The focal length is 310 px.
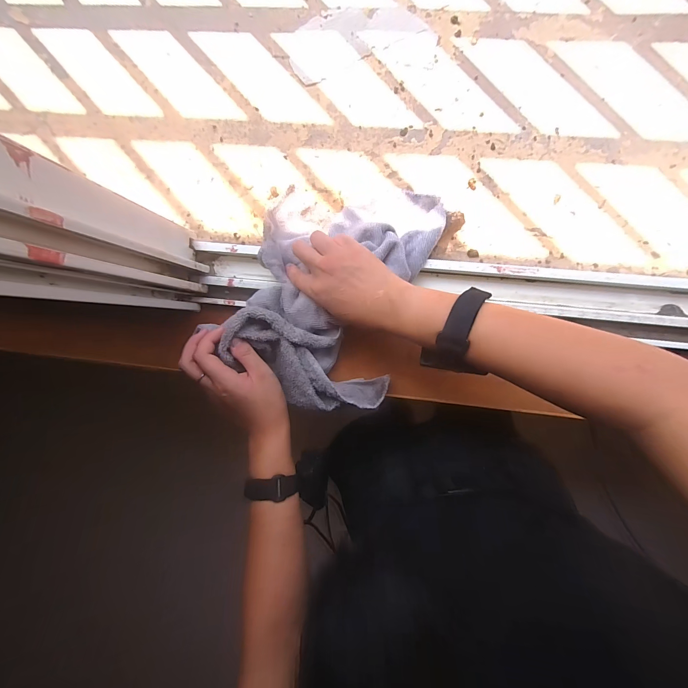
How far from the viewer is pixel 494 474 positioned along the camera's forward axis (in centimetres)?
35.8

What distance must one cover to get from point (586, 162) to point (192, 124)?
0.545 m

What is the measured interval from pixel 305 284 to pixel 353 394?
0.150m

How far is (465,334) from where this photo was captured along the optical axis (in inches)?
10.41

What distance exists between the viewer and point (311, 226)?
429mm

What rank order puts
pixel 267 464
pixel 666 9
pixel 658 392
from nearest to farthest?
pixel 658 392 < pixel 267 464 < pixel 666 9

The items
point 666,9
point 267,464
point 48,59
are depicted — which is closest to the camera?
point 267,464

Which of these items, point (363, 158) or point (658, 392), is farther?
point (363, 158)

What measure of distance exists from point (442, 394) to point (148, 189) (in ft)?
1.699

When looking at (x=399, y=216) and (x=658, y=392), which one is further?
(x=399, y=216)

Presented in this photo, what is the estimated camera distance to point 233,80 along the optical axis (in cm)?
43.8

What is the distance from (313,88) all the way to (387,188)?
17.5 cm

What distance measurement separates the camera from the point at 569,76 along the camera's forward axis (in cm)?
40.5

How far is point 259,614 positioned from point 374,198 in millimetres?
496

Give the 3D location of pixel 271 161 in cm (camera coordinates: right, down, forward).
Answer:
(-10.3, -25.9, 43.7)

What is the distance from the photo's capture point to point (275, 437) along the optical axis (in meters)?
0.361

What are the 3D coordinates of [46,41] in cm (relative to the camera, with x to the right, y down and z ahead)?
(-44.4, -45.1, 46.0)

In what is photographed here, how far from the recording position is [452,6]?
412 millimetres

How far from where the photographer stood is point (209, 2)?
440 millimetres

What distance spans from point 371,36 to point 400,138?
14.1 centimetres

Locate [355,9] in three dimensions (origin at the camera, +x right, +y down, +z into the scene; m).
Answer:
(0.015, -0.454, 0.420)

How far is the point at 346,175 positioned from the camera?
0.431m

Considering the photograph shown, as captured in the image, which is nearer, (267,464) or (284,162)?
(267,464)
